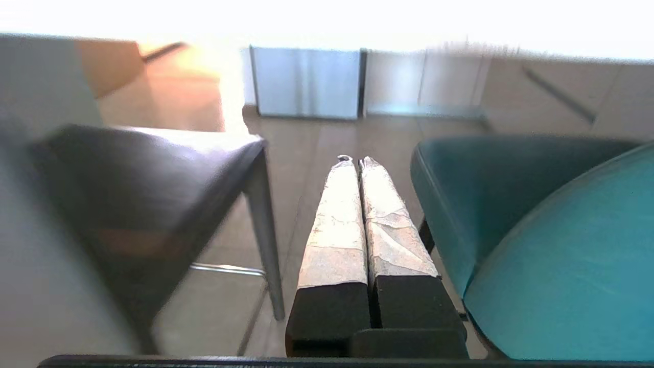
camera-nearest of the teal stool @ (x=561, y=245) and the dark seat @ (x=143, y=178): The teal stool
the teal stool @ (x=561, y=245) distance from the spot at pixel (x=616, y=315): 0.057 metres
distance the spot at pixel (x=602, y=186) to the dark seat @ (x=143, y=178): 0.507 metres
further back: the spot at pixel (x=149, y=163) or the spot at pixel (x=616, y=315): The spot at pixel (x=149, y=163)
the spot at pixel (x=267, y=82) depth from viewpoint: 2.013 metres
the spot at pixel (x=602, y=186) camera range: 0.193 metres
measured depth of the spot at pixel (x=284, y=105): 2.091 metres
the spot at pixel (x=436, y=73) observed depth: 1.960 metres
